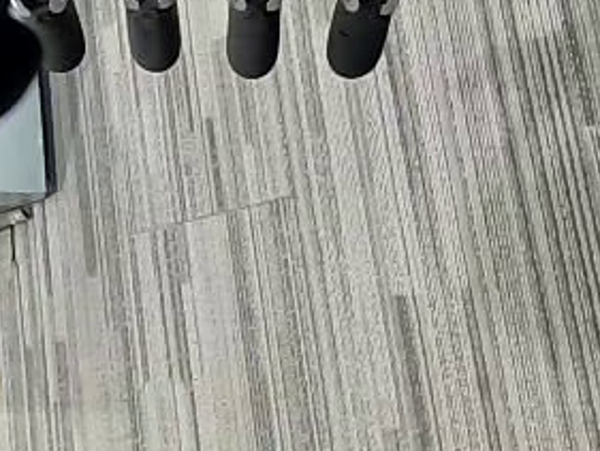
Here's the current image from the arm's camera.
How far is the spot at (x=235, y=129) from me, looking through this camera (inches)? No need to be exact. approx. 32 inches
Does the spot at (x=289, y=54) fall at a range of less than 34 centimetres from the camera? no
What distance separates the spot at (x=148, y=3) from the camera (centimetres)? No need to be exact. approx. 16 centimetres
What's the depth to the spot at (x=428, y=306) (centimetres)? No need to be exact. approx. 69 centimetres
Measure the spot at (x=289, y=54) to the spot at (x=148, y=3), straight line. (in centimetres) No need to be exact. approx. 63 centimetres
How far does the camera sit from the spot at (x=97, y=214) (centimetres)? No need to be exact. approx. 97 centimetres
